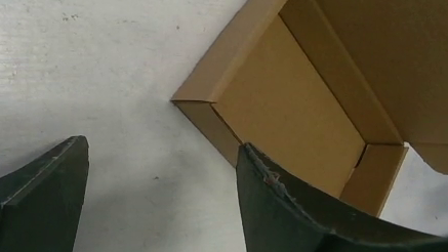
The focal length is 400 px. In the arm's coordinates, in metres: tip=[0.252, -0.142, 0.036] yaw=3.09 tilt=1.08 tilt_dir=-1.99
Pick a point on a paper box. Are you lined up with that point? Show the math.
Paper box: at (299, 93)
Spot straight below the gripper: (133, 147)
Error right in the image ≈ 0.098 m
Error up in the image ≈ 0.028 m
Image right, in the arm's axes = (cos(yaw), sin(yaw)) = (cos(3.09), sin(3.09)) = (-0.999, 0.052)
Image up, in the arm's axes = (-sin(yaw), cos(yaw)) = (-0.052, -0.999)
Move = error right × image right + error up × image up = 0.098 × (-0.999, 0.052) + 0.028 × (-0.052, -0.999) = (-0.099, -0.023) m
Target = tip + move = (0.252, -0.142) + (-0.099, -0.023) = (0.153, -0.165) m
Length of the move = √((-0.099)² + (-0.023)²) = 0.102 m
Lined up (within 0.02 m)? 0.102 ≥ 0.02, so no
